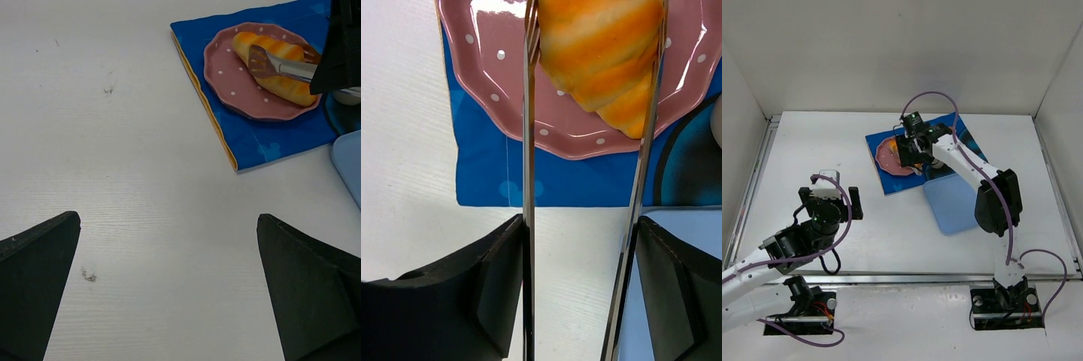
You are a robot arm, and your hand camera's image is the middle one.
Q1. Relative to the hand, does the pink plate at (485, 45) fall on the left or right?
A1. Should be left.

Q2. How far past the fingertips, in the pointing direction, is the pink plate at (485, 45)? No need to be exact.
A2. 5 inches in the pointing direction.

